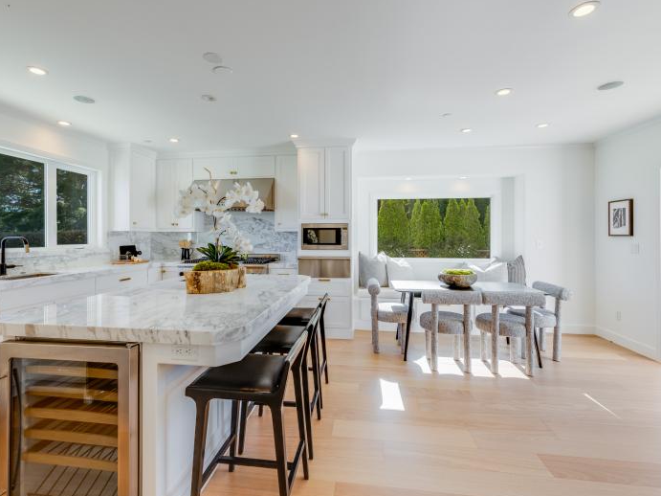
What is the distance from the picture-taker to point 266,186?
15.8 feet

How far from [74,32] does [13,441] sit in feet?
7.07

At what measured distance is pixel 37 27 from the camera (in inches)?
79.6

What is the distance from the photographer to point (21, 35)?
6.90ft

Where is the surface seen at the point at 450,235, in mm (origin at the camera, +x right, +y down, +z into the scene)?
(1765, -189, 5408)

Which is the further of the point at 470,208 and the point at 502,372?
the point at 470,208

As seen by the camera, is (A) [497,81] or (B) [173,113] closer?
(A) [497,81]

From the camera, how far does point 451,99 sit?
3.20 m

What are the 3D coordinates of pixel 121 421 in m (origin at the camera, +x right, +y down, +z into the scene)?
(-0.78, 0.65, 1.32)

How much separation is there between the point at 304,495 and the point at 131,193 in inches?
167

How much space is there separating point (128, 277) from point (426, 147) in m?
4.17

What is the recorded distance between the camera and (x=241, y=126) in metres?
3.95

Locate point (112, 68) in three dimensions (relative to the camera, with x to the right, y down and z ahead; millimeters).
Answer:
(-1565, -1283, 2550)

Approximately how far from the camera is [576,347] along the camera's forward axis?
13.9 ft

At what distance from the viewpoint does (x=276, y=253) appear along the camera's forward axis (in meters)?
5.14

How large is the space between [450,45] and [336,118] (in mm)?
1549

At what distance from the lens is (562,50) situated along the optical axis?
2.36 meters

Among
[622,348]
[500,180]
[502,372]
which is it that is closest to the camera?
[502,372]

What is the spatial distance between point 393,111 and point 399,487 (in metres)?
3.03

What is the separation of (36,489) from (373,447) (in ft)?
5.36

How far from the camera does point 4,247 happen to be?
3163 millimetres

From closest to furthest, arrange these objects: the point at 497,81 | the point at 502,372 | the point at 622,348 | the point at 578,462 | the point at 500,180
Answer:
1. the point at 578,462
2. the point at 497,81
3. the point at 502,372
4. the point at 622,348
5. the point at 500,180

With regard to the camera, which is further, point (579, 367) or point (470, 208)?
point (470, 208)
